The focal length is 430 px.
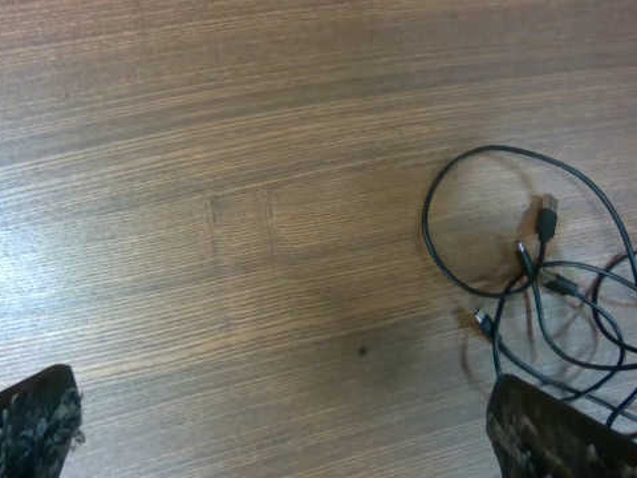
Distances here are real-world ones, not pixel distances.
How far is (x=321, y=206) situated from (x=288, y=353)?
98mm

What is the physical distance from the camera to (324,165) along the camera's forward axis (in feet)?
0.937

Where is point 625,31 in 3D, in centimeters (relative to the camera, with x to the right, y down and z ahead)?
(23.6, -16.0, 34.7)

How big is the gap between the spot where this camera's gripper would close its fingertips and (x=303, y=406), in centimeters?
19.5

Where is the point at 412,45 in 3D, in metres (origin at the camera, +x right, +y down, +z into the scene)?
(0.065, -0.135, 0.304)

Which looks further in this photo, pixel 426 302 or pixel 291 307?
pixel 426 302

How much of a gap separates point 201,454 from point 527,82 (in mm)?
340

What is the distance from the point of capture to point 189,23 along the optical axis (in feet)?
0.881

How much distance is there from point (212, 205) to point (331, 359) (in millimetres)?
125

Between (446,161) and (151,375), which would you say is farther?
(446,161)

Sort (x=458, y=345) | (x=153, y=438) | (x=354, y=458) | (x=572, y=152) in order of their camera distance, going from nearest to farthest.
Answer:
1. (x=153, y=438)
2. (x=354, y=458)
3. (x=458, y=345)
4. (x=572, y=152)

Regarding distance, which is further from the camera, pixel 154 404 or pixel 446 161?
pixel 446 161

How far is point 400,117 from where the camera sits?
29.9cm

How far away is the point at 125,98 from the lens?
258 mm

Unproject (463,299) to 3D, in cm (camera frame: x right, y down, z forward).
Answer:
(10.0, 4.2, 30.5)

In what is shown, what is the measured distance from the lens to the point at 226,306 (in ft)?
0.874

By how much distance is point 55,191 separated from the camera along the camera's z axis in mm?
246

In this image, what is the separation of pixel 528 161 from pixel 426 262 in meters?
0.109

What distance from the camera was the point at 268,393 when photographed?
0.270 meters

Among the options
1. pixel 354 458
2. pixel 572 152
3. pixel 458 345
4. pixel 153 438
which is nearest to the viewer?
pixel 153 438

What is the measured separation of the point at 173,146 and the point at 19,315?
0.135m

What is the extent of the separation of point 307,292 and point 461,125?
0.526 ft

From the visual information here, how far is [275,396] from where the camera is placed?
0.890ft

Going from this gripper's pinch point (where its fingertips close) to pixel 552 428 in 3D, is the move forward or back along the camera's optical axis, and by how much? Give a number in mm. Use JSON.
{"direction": "back", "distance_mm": 18}

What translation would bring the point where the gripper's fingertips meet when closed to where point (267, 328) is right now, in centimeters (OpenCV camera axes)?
(-2.5, 2.3, 17.7)

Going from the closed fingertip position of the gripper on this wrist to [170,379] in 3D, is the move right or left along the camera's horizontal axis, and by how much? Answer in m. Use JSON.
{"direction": "left", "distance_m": 0.083}

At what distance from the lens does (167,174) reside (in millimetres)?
262
